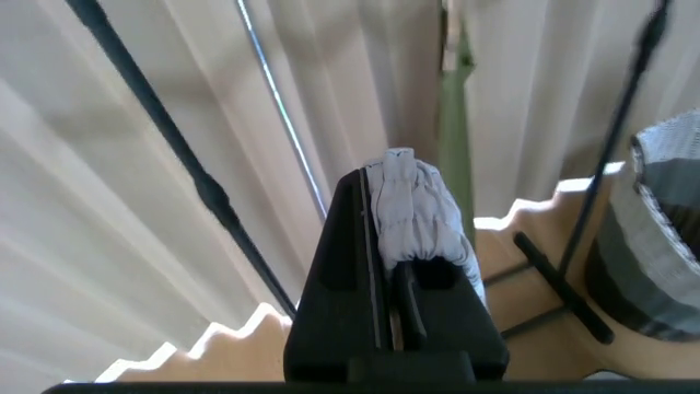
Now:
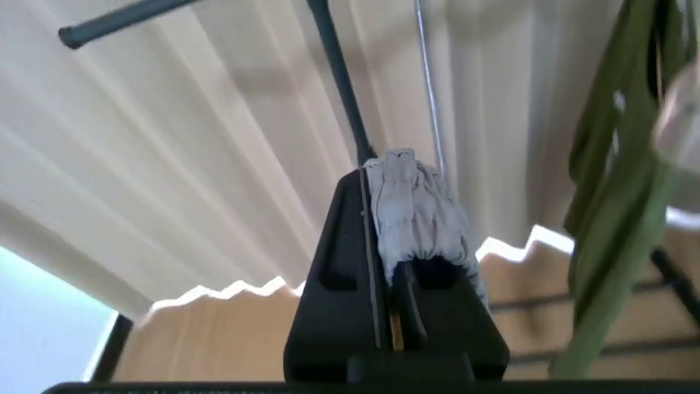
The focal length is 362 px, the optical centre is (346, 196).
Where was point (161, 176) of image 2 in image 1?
out of view
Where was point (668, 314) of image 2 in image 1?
[540, 291]
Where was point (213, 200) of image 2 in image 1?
[58, 272]
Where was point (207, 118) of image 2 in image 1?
[26, 175]
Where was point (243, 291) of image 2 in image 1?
[125, 372]
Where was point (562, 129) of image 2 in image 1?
[420, 140]
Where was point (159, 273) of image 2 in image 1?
out of view
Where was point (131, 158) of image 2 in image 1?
out of view
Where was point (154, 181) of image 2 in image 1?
out of view
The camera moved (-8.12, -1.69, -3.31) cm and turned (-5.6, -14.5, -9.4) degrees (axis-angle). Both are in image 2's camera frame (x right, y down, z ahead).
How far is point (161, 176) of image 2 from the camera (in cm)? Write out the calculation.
Match in image 1: out of view, so can't triangulate
Estimated depth ≈ 98.3 cm
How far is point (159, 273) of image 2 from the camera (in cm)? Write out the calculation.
Match in image 1: out of view, so can't triangulate
Estimated depth ≈ 138.7 cm
